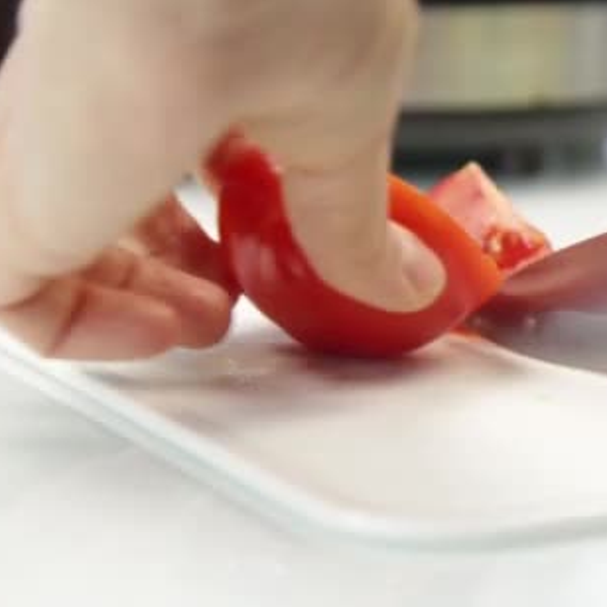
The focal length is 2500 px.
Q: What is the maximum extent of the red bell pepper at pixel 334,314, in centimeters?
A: About 8.0 cm
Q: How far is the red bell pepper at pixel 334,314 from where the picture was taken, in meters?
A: About 0.618 m
